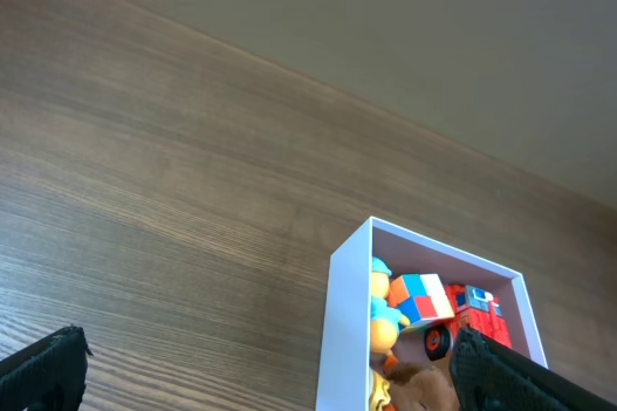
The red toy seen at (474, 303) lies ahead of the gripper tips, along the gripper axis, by 24.3 cm.
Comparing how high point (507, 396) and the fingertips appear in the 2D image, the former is lower.
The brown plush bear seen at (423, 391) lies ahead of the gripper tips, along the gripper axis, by 15.5 cm.
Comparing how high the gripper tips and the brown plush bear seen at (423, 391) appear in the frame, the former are higher.
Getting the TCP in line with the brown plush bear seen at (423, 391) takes 13.2 cm to the right and 21.2 cm down.
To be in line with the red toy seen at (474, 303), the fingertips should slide 21.3 cm to the right.
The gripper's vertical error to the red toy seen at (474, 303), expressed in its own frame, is 18.8 cm down.
